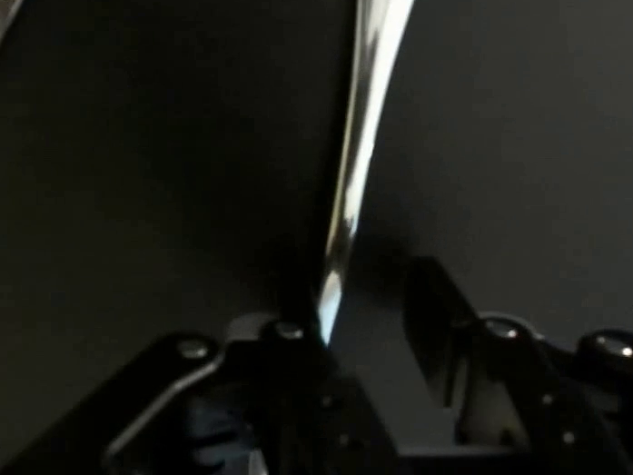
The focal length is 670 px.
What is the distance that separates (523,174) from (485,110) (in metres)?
0.020

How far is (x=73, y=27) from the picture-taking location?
0.488 ft

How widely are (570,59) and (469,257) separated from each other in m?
0.055

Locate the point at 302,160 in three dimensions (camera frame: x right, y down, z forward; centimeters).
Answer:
(-0.4, -1.9, 16.8)

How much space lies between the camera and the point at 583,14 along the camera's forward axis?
17.1 cm

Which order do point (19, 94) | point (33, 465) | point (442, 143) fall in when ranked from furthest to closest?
point (442, 143) → point (19, 94) → point (33, 465)

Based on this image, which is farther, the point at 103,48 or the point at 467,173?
the point at 467,173

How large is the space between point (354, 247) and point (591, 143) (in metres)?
0.066

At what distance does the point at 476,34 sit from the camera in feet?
0.549

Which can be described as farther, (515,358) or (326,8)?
(326,8)

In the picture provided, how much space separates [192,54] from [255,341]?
71mm

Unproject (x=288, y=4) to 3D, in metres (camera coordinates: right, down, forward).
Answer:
(-0.007, -0.055, 0.157)

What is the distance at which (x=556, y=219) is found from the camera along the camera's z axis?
18.5 cm

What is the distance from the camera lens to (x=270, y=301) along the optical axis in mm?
177

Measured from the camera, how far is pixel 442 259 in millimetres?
183

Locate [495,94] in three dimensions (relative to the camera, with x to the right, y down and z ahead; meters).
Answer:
(0.044, -0.036, 0.172)

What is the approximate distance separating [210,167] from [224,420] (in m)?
0.069

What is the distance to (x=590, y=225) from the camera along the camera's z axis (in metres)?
0.188

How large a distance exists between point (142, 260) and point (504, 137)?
9.8 cm

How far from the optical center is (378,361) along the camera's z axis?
0.188 metres

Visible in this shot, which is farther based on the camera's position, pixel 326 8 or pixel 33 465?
pixel 326 8

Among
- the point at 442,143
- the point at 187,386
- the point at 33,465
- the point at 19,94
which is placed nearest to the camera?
the point at 33,465

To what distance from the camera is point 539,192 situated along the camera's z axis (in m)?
0.182
